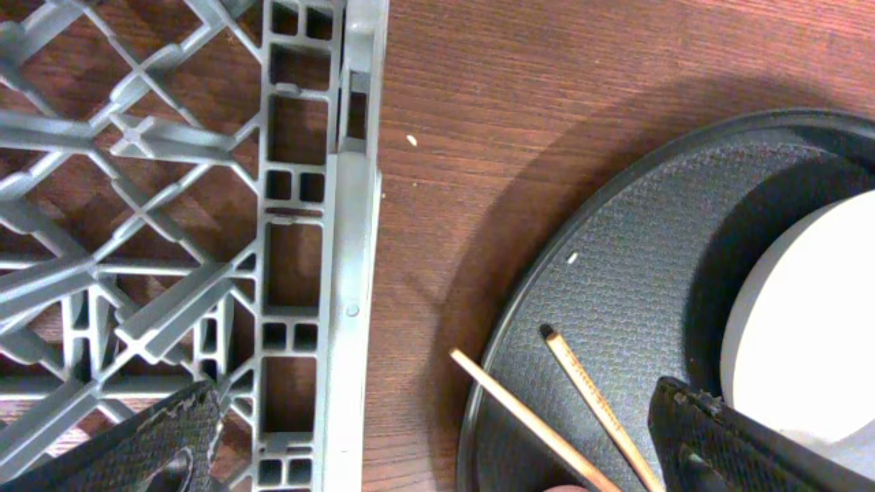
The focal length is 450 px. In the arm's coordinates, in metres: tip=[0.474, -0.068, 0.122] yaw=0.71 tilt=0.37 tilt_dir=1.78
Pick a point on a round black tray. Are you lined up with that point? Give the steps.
Round black tray: pixel (643, 260)
Where the gripper would land: (389, 280)
Offset right in the image ≈ 0.138 m
Offset up in the image ≈ 0.008 m
Image right, in the arm's axes = (cos(yaw), sin(yaw)) = (cos(0.71), sin(0.71)) = (0.758, 0.652)
Image up, in the arm's axes = (-sin(yaw), cos(yaw)) = (-0.652, 0.758)
Move = offset right × image right + offset up × image up = 0.138 × (0.758, 0.652) + 0.008 × (-0.652, 0.758) = (0.099, 0.096) m
New position = tip + move = (0.474, -0.068) + (0.099, 0.096) = (0.573, 0.028) m
Length of the move = √(0.099² + 0.096²) = 0.138 m
Lined up (within 0.02 m)? 0.138 ≥ 0.02, so no
